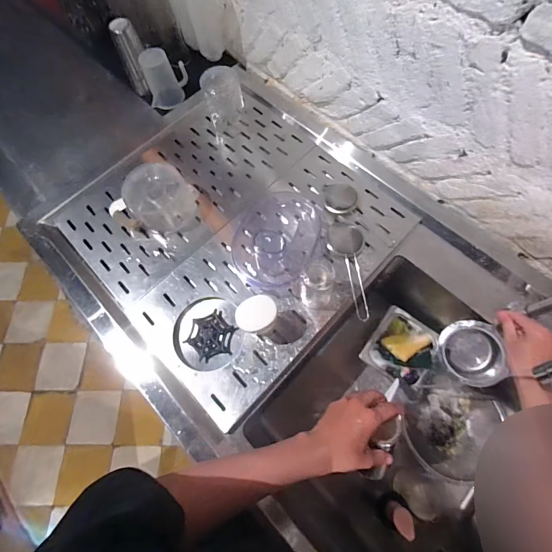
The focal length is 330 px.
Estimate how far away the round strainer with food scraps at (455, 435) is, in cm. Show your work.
Edges: (406, 407), (491, 433)
Real span ≈ 22.2 cm
Apparent span = √((491 − 406)² + (433 − 407)²) = 89 px
Distance = focal length × real span / apparent span = 330 × 22.2 / 89 = 82.3 cm
